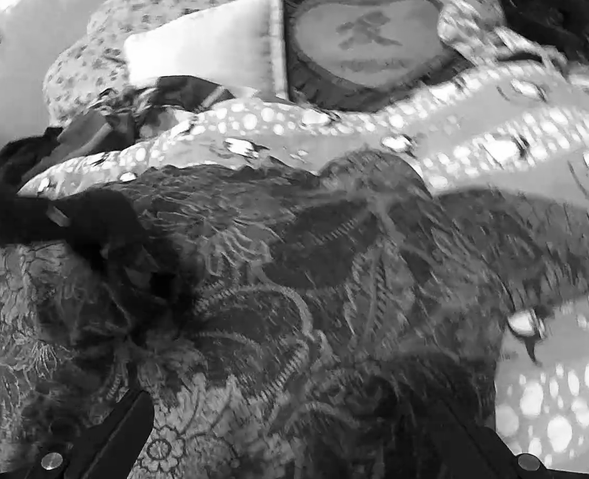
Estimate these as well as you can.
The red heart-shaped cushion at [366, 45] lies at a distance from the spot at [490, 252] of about 552 mm.
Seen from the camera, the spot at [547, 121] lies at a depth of 264 mm.
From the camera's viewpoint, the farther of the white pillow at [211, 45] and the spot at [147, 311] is the white pillow at [211, 45].
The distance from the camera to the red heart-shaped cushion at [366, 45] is 558 mm.
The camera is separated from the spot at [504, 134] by 290 mm.
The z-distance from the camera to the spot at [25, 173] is 502 mm.
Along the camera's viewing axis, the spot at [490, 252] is 171 mm out.
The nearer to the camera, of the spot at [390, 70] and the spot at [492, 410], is the spot at [492, 410].
